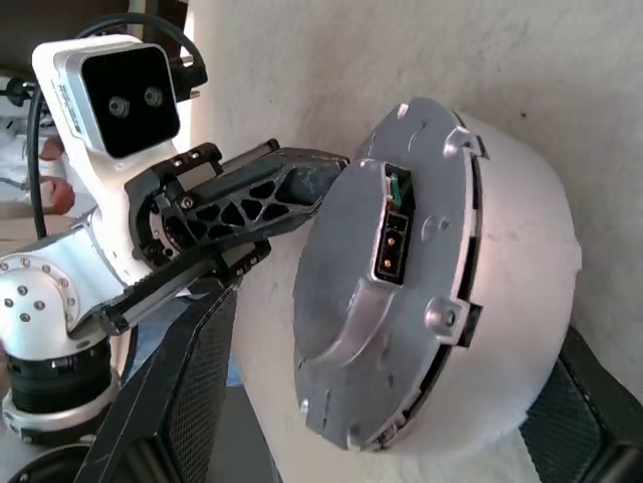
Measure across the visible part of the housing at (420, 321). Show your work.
Real span ~ 6.7 cm
Edges: (366, 450), (501, 134)
Apparent span = sqrt((501 - 366)**2 + (450 - 134)**2) = 344 px
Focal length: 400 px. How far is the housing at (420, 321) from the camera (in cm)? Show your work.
Distance from the camera = focal length * real span / apparent span = 400 * 6.7 / 344 = 7.8 cm
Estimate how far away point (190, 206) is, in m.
0.151
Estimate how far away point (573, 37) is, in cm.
9.9
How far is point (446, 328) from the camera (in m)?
0.064
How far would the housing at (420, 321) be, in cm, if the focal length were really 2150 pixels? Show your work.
Distance from the camera = focal length * real span / apparent span = 2150 * 6.7 / 344 = 41.9 cm
